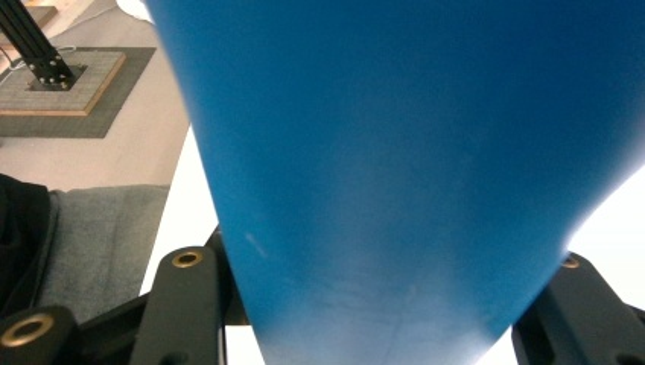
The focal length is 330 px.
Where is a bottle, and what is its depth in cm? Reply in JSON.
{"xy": [394, 166], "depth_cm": 4.2}
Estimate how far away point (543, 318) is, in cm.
6.4
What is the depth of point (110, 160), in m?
1.106
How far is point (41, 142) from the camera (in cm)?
115.4
